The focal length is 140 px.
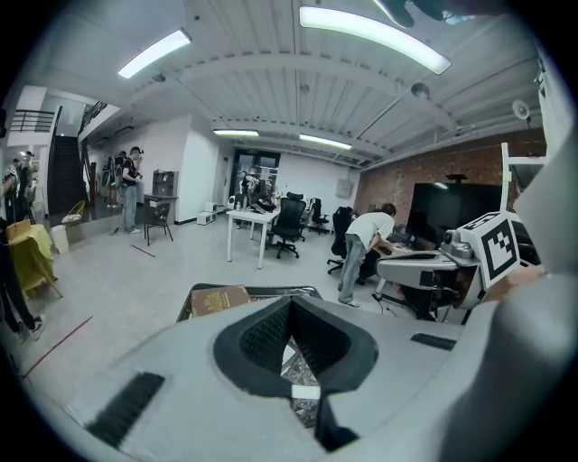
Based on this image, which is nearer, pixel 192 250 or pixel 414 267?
pixel 414 267

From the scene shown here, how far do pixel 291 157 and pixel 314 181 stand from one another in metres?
1.205

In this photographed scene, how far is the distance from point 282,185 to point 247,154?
1.918 metres

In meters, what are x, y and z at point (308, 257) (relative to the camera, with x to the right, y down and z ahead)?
(0.376, 0.557, 2.625)

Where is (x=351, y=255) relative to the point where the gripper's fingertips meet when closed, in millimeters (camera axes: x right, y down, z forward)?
(739, 264, 1421)

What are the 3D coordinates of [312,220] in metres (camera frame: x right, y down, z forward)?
(0.843, -0.310, 4.794)

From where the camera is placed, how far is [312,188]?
4688 mm

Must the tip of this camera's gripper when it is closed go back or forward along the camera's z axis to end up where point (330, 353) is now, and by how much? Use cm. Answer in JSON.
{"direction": "back", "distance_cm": 4.7}

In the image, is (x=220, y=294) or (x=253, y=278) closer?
(x=220, y=294)

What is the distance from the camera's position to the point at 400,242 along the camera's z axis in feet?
5.835

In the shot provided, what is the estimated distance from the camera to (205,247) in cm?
217.2

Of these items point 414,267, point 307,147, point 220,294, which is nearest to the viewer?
point 414,267

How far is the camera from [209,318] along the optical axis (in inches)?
2.59

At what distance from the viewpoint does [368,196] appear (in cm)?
376.4

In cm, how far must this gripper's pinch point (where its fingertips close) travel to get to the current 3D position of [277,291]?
59.0

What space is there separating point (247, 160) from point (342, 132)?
3.615 meters

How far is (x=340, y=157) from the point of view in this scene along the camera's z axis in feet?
13.708

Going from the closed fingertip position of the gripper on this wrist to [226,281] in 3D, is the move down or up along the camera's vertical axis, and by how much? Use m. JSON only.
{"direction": "down", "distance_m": 0.580}

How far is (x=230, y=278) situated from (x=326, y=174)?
440.1 cm

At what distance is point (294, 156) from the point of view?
176.16 inches

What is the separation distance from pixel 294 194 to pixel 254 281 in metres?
1.863

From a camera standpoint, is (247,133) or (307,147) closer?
(247,133)

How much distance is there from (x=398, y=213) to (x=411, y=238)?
787 millimetres

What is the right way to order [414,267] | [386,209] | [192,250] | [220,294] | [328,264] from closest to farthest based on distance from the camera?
[414,267], [220,294], [386,209], [192,250], [328,264]

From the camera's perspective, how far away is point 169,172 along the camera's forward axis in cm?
253.3

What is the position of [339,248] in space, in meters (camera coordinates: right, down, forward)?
(0.826, 0.321, 2.172)

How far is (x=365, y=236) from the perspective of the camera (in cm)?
139.0
